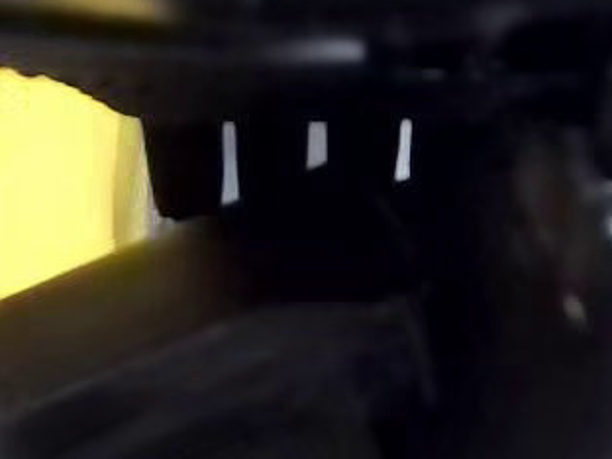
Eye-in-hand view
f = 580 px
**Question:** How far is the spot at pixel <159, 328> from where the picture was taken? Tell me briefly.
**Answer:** The spot at pixel <159, 328> sits 6.9 cm from the camera.

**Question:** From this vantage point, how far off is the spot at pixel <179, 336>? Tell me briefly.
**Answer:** Seen from the camera, the spot at pixel <179, 336> lies at a depth of 6.7 cm.

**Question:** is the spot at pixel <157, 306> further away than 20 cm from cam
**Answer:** no

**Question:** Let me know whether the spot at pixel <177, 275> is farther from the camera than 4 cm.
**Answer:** yes

